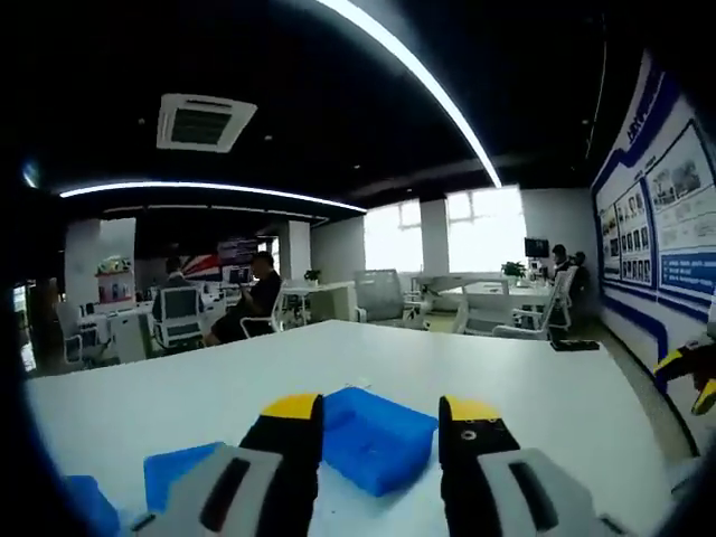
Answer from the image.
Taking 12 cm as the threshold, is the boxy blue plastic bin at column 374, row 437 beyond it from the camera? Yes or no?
yes
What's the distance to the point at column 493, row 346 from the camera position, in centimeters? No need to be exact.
~64 cm
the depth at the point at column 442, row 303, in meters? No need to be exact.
~4.71 m
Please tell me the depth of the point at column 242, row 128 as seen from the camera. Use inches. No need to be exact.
~63 in
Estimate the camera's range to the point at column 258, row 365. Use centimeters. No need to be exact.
~57 cm
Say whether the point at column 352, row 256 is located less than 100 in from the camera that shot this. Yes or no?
no
